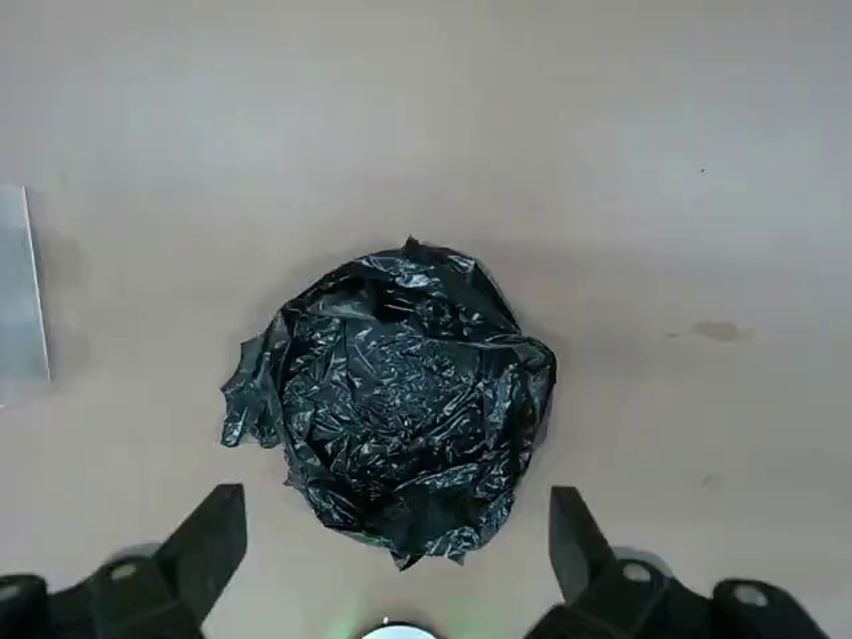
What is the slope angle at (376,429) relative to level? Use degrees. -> 3
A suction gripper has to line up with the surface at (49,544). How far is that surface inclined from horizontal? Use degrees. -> 0
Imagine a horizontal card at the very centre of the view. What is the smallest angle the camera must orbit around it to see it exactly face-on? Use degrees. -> 14
